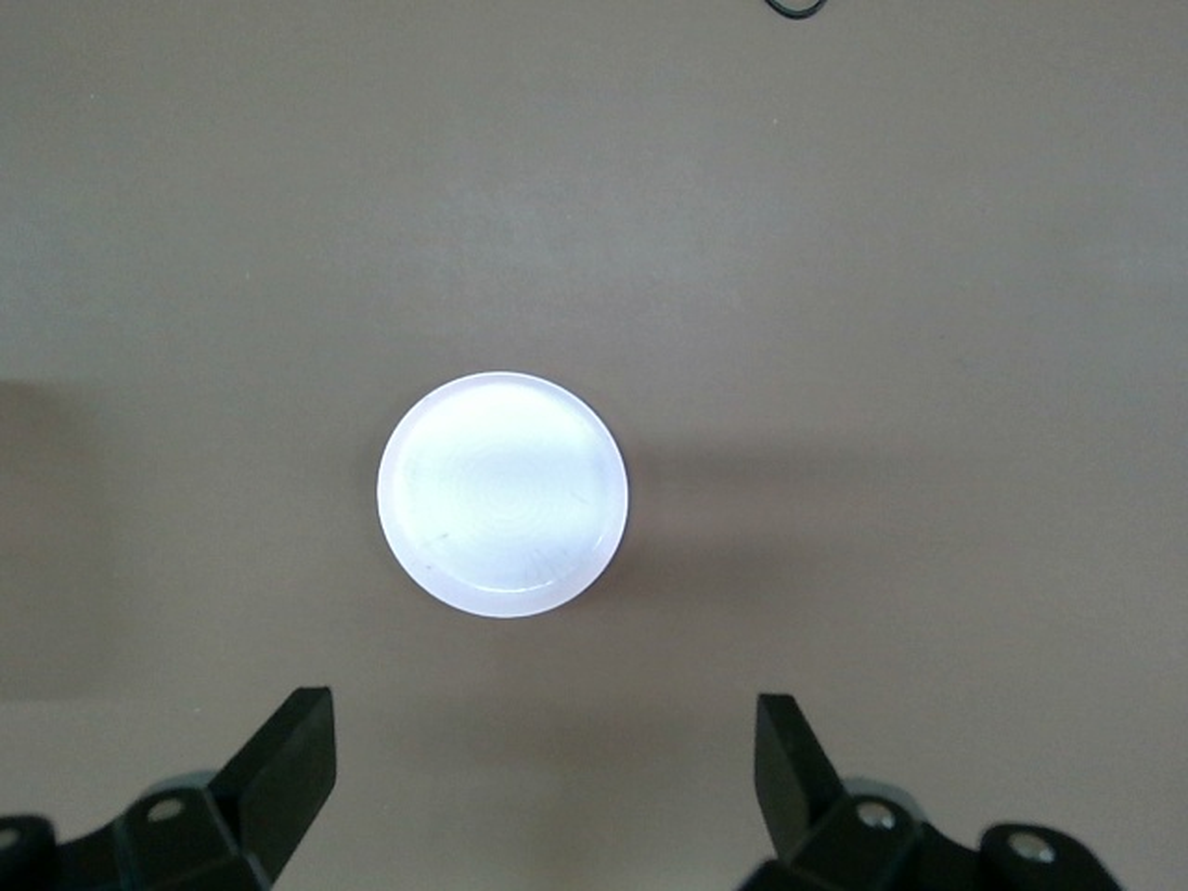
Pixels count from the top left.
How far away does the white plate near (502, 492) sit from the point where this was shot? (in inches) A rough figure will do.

21

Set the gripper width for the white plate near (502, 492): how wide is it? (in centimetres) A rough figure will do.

18

